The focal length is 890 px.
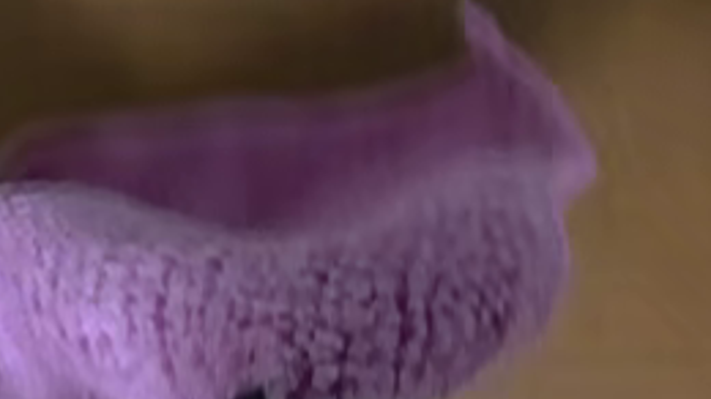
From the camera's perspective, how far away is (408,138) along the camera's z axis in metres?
0.318

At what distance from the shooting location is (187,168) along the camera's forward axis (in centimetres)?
32.9

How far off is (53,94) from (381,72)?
0.130 meters

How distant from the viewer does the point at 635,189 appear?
311 mm

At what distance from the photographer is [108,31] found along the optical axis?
13.48 inches

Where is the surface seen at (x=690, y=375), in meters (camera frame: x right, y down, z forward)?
(0.108, 0.057, 0.302)

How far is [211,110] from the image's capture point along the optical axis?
1.093 feet

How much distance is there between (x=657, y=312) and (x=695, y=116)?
6.8 cm

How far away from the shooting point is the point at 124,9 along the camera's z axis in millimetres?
343

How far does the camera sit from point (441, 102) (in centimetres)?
32.0

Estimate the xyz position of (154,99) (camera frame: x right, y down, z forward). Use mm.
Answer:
(-78, -39, 337)

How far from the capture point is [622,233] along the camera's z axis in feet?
1.015

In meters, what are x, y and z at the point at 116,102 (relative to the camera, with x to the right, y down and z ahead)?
(-0.094, -0.038, 0.338)

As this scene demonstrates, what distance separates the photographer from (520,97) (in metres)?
0.317

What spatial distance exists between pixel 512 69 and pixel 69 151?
0.170 meters
